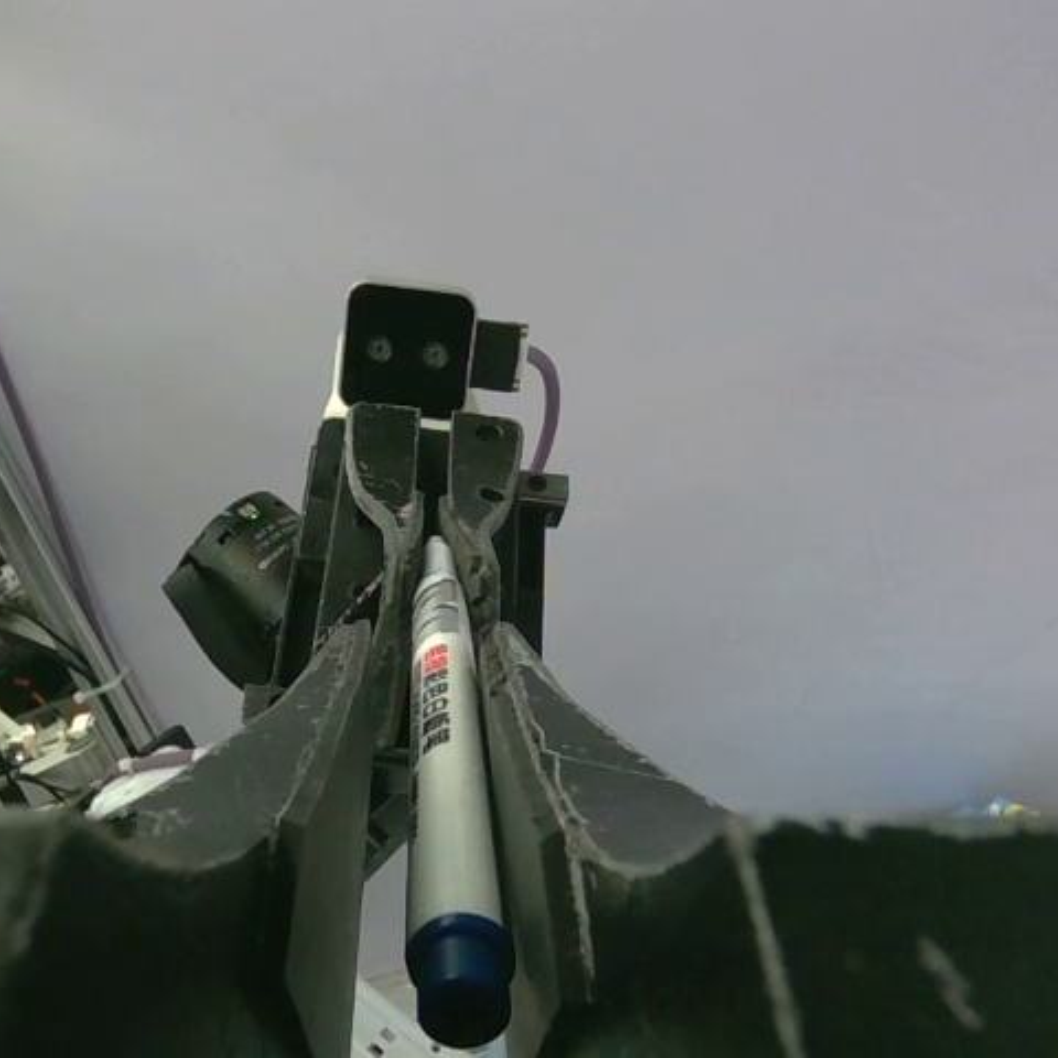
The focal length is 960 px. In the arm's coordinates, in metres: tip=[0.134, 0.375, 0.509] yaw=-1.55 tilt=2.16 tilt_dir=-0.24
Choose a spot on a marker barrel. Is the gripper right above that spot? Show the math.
Marker barrel: at (444, 772)
Spot straight below the gripper: (436, 665)
Error right in the picture ≈ 0.000 m
Error up in the picture ≈ -0.029 m
Picture right, in the arm's axes = (cos(yaw), sin(yaw)) = (cos(-1.55), sin(-1.55)) = (0.021, -1.000)
Picture up, in the arm's axes = (-sin(yaw), cos(yaw)) = (1.000, 0.021)
Move = error right × picture right + error up × picture up = 0.000 × (0.021, -1.000) + (-0.029) × (1.000, 0.021) = (-0.029, -0.001) m
New position = tip + move = (0.134, 0.375) + (-0.029, -0.001) = (0.105, 0.374) m
Length of the move = √((-0.029)² + (-0.001)²) = 0.029 m
Lined up (within 0.02 m)? 0.029 ≥ 0.02, so no
